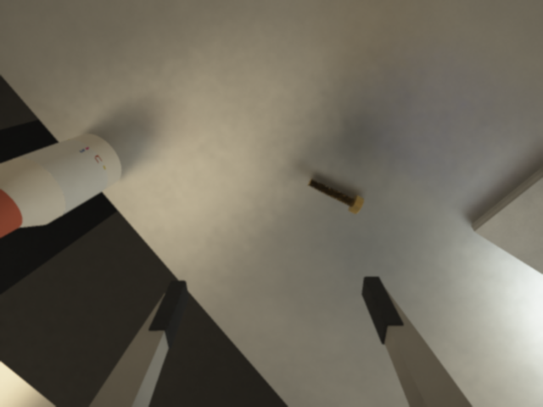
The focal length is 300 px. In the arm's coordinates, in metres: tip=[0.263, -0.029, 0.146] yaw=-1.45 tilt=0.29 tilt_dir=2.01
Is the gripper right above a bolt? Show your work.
Bolt: at (338, 195)
Where the gripper would land: (302, 210)
Error right in the image ~ 0.023 m
Error up in the image ~ 0.019 m
Image right, in the arm's axes = (cos(yaw), sin(yaw)) = (cos(-1.45), sin(-1.45)) = (0.121, -0.993)
Image up, in the arm's axes = (-sin(yaw), cos(yaw)) = (0.993, 0.121)
Move = error right * image right + error up * image up = 0.023 * (0.121, -0.993) + 0.019 * (0.993, 0.121) = (0.022, -0.021) m
New position = tip + move = (0.263, -0.029) + (0.022, -0.021) = (0.285, -0.050) m
Distance to move = sqrt(0.022**2 + (-0.021)**2) = 0.030 m
Lined up (within 0.02 m)? 0.030 >= 0.02, so no
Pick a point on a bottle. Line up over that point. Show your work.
Bottle: at (54, 181)
Where the gripper would land: (302, 210)
Error right in the image ~ -0.144 m
Error up in the image ~ 0.033 m
Image right, in the arm's axes = (cos(yaw), sin(yaw)) = (cos(-1.45), sin(-1.45)) = (0.121, -0.993)
Image up, in the arm's axes = (-sin(yaw), cos(yaw)) = (0.993, 0.121)
Move = error right * image right + error up * image up = -0.144 * (0.121, -0.993) + 0.033 * (0.993, 0.121) = (0.015, 0.147) m
New position = tip + move = (0.263, -0.029) + (0.015, 0.147) = (0.278, 0.118) m
Distance to move = sqrt(0.015**2 + 0.147**2) = 0.148 m
Lined up before the move (within 0.02 m)? 0.148 >= 0.02, so no
